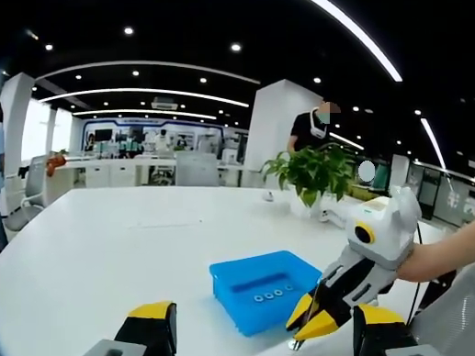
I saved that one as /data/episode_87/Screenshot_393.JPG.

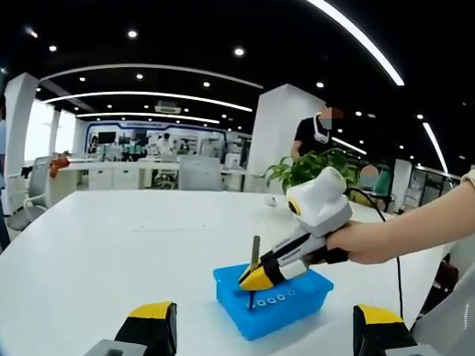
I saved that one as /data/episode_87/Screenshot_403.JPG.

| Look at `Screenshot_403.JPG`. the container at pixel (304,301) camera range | 22.1 centimetres |
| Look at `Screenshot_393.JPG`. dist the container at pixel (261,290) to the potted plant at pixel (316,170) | 50.8 centimetres |
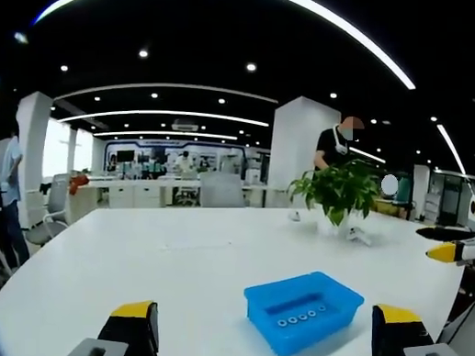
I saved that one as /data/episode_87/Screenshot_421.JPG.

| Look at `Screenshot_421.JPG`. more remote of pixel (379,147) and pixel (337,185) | Pixel (379,147) |
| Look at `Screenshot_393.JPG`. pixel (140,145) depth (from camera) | 475.2 centimetres |
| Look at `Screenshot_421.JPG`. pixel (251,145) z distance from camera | 549.6 centimetres |
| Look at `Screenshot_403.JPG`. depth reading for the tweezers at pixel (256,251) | 24.6 centimetres |
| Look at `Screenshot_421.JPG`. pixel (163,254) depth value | 47.1 centimetres |
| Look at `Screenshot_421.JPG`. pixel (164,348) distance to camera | 17.1 centimetres |
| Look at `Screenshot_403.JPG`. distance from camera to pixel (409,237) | 15.9 centimetres |
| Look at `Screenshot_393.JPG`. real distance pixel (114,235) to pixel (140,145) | 502.7 centimetres |
